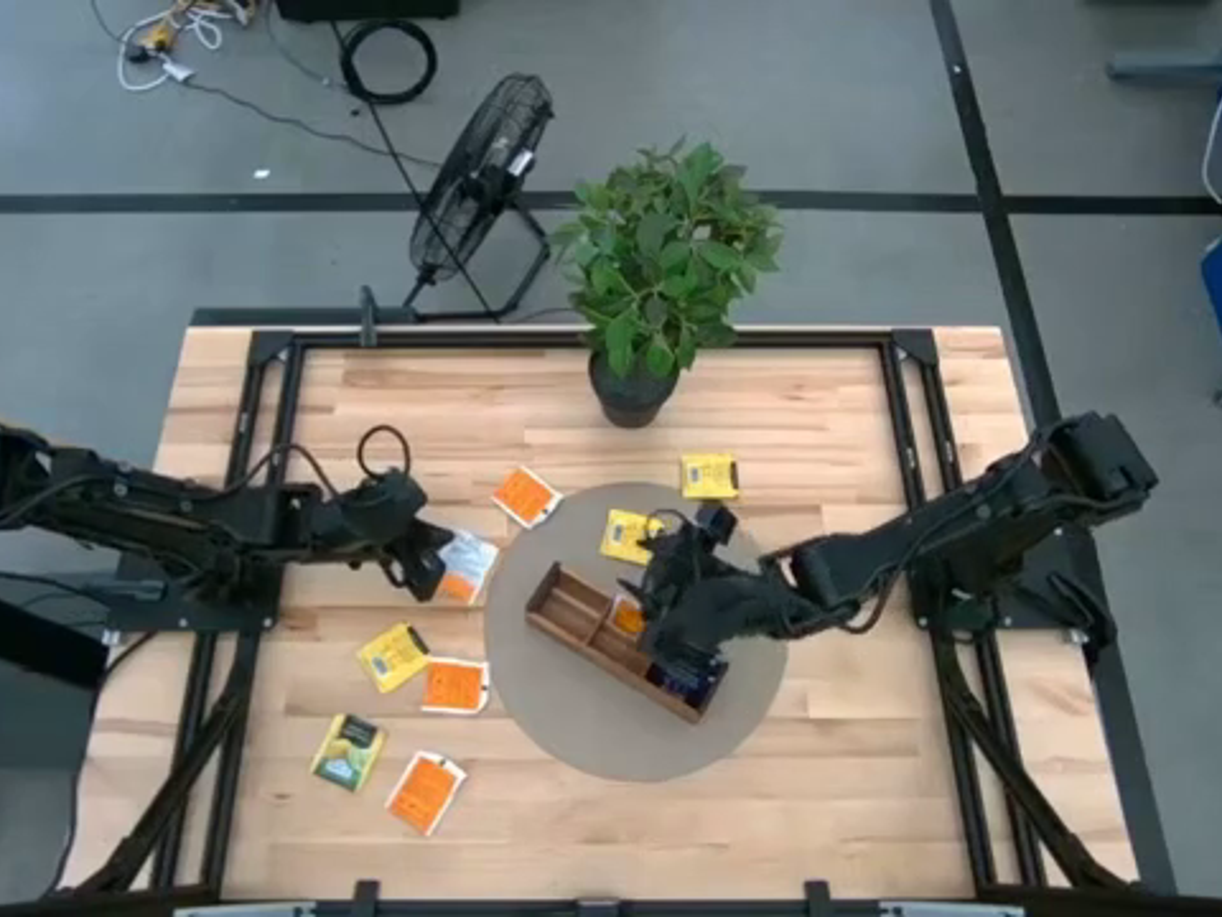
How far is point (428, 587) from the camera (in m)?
0.915
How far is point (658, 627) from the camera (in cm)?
83.0
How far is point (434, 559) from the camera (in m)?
0.919
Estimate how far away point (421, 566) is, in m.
0.914
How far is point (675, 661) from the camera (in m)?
0.850
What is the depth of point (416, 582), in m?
0.919
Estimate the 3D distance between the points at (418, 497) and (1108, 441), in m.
0.676
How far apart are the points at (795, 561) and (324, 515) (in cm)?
47.1
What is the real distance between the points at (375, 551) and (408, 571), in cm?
4.4
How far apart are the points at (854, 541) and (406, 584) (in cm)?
49.6
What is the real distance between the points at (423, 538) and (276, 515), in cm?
18.1
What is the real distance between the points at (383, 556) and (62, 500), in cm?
33.0
